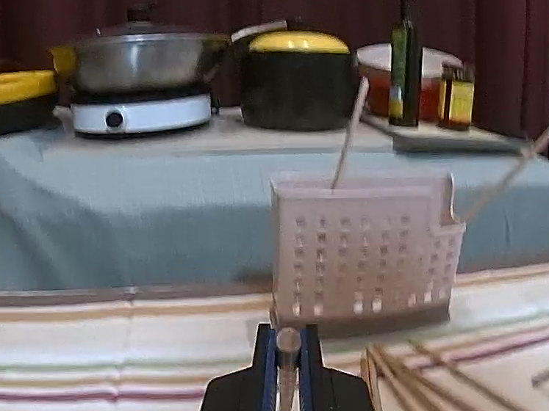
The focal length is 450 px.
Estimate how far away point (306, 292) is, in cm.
40.6
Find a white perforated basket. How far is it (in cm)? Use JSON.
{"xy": [367, 252], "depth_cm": 39.7}
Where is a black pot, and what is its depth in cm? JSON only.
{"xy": [298, 83], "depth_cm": 73.6}
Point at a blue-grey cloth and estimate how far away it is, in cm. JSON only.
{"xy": [40, 208], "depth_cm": 56.7}
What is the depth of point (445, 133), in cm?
76.8
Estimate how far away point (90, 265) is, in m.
0.597
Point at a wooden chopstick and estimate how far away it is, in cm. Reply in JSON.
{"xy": [543, 374], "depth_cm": 35.5}
